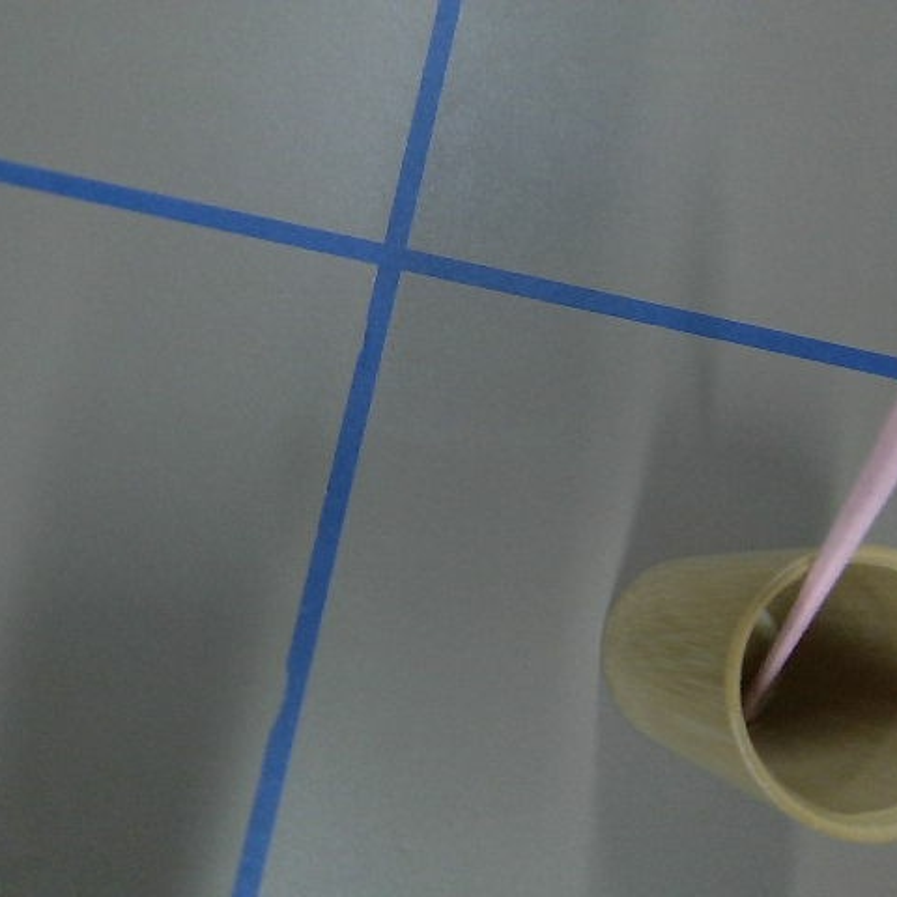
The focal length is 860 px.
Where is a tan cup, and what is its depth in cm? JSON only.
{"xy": [875, 737], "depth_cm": 28.6}
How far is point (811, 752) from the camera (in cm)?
30.5
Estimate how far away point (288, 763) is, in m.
0.350
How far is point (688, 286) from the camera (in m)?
0.393
